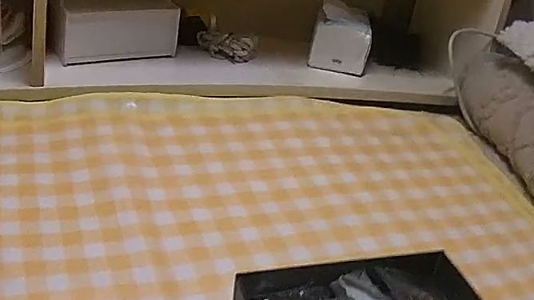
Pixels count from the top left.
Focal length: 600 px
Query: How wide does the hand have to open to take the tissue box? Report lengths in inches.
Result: Around 3.7 inches.
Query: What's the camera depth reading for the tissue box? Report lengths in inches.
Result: Around 35.5 inches.
